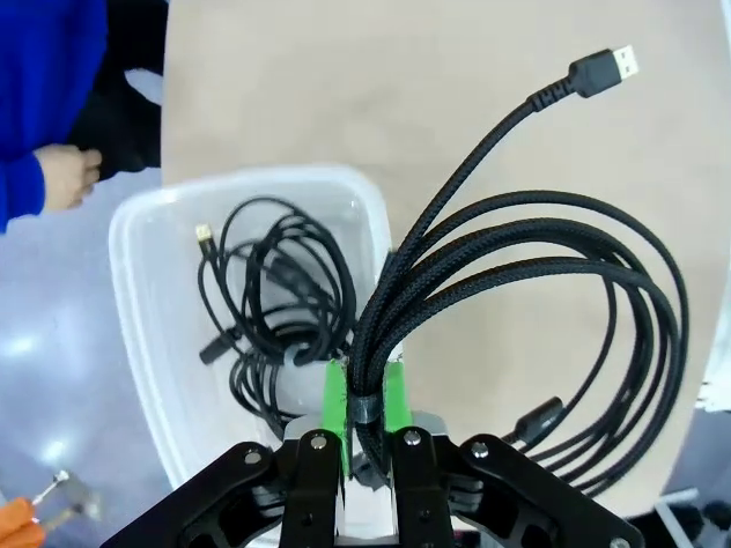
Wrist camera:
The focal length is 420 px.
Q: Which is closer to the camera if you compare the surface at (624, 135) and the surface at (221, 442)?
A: The surface at (624, 135), by the look of it.
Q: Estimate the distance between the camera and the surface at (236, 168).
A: About 36.8 cm from the camera.
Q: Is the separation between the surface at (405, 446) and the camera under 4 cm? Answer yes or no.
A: No.
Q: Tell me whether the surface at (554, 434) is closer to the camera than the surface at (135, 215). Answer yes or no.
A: No.
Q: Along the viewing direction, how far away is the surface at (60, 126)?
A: It's about 42.2 cm away.
